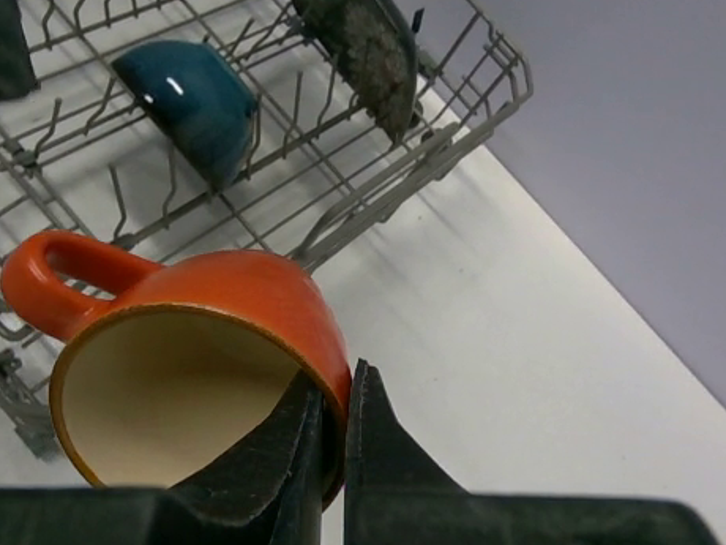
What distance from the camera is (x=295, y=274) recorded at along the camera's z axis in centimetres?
15.7

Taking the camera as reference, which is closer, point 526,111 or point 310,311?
point 310,311

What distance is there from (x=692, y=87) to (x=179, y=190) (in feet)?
1.49

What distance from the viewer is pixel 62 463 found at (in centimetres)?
43.1

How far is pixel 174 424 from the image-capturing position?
155 mm

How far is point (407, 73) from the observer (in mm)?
507

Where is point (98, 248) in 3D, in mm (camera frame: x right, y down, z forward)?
(-60, -5, 141)

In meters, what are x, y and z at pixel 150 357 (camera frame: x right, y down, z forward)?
(-0.051, 0.021, 0.148)

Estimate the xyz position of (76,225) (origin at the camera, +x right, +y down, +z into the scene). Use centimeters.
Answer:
(-22.9, -3.8, 49.7)

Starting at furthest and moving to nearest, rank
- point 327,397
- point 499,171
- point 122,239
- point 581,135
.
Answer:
point 499,171 → point 581,135 → point 122,239 → point 327,397

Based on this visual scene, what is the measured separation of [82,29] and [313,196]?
0.25 metres

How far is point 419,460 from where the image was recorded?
8.7 centimetres

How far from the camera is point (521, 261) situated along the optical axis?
2.206 ft

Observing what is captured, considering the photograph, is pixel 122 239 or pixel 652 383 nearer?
pixel 122 239

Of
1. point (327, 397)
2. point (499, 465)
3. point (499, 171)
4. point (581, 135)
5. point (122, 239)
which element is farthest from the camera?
point (499, 171)

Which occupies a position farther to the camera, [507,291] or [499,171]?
[499,171]

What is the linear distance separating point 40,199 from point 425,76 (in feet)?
1.25

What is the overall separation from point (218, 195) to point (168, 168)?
0.174ft

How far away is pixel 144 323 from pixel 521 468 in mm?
496

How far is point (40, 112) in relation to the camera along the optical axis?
0.53m

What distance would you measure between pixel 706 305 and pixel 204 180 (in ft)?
1.71

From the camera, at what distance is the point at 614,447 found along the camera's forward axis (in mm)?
613

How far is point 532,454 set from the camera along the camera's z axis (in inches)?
22.65
